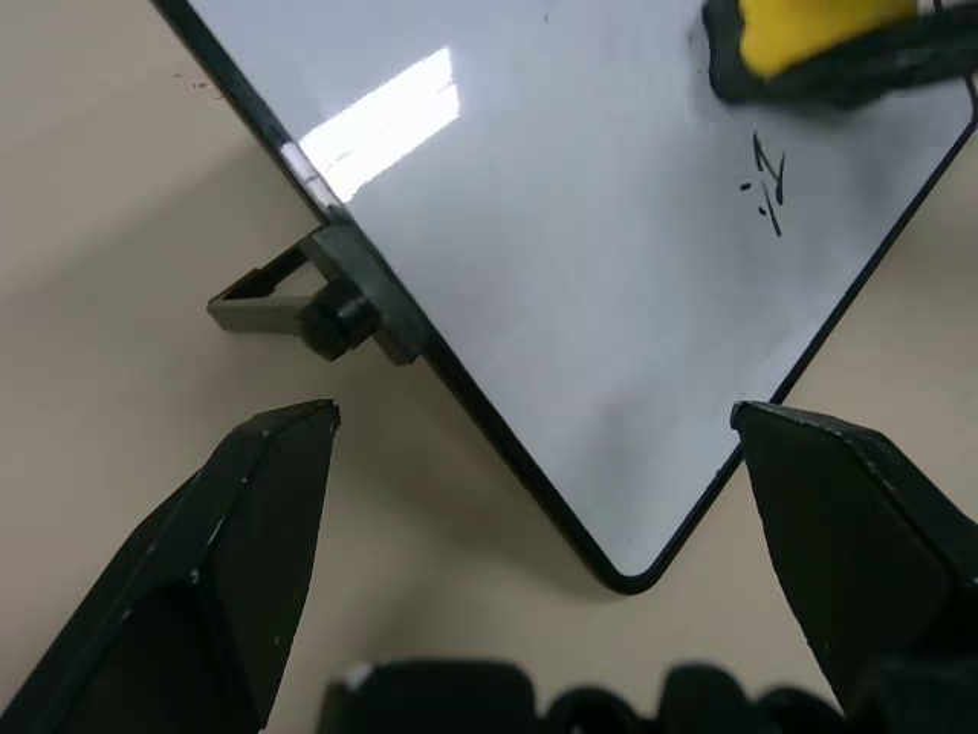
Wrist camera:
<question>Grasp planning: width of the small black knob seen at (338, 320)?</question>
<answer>1.2 cm</answer>
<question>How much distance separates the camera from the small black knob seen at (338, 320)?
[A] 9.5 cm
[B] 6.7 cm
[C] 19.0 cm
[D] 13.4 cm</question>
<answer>[A]</answer>
